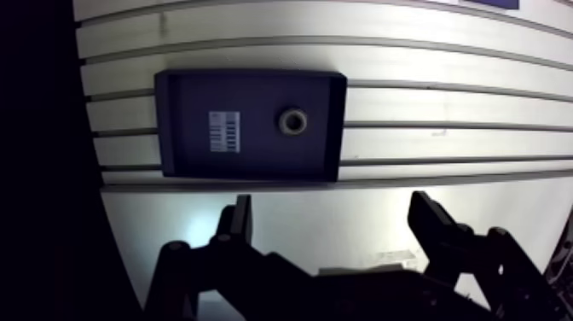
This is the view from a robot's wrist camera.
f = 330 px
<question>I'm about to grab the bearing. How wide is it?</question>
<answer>Around 3.3 cm, I'd say.</answer>
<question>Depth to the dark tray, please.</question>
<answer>Approximately 36.9 cm.</answer>
